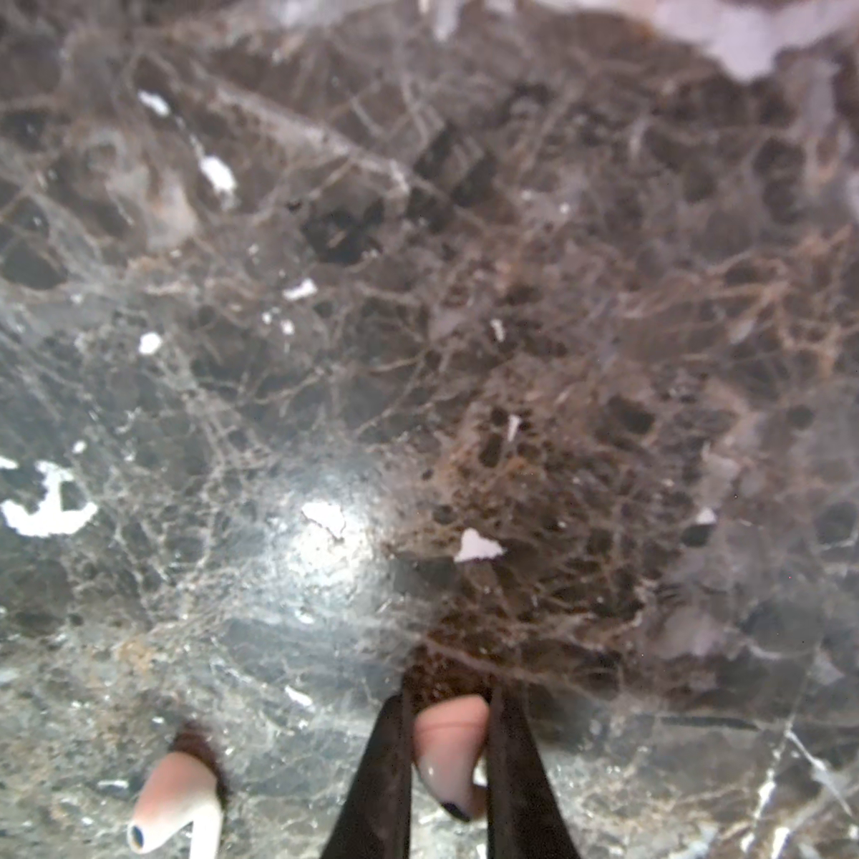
### How many meters is the glossy pinkish earbud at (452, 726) from the camera along each axis? The axes are x right, y down, z forward; give signed x, y, z.
0.002, 0.050, 0.091

### Give me the position of the marble, taking the gripper's closed fingertip point as the reference, in meters along the camera axes (x right, y down, z forward).
-0.034, -0.073, -0.015

